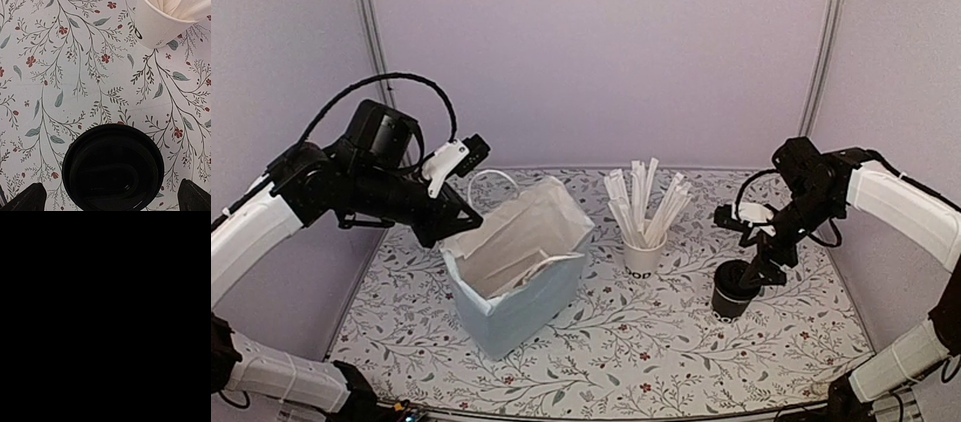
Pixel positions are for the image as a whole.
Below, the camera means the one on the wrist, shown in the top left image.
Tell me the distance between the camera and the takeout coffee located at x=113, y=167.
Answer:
4.8 in.
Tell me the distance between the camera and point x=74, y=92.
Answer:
9.6 in.
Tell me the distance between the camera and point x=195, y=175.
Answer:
9.3 in.
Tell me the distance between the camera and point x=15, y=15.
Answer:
9.9 in.
